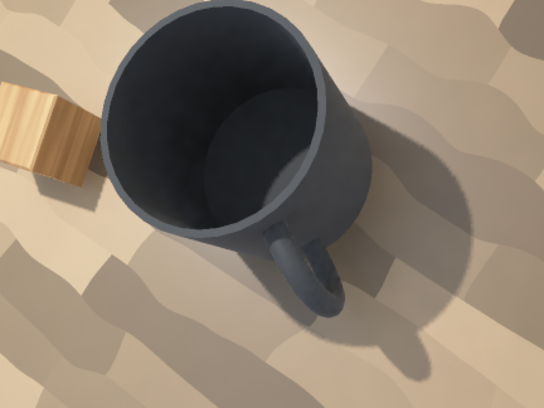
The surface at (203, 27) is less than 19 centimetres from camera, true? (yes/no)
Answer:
No.
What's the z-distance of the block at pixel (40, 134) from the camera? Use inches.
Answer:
12.1 inches.
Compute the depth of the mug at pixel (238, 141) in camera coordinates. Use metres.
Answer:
0.308 metres.
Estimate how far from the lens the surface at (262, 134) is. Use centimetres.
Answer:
30.4 centimetres.
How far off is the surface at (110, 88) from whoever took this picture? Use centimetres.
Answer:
23.9 centimetres.
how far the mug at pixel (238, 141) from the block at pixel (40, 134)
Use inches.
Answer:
3.8 inches.
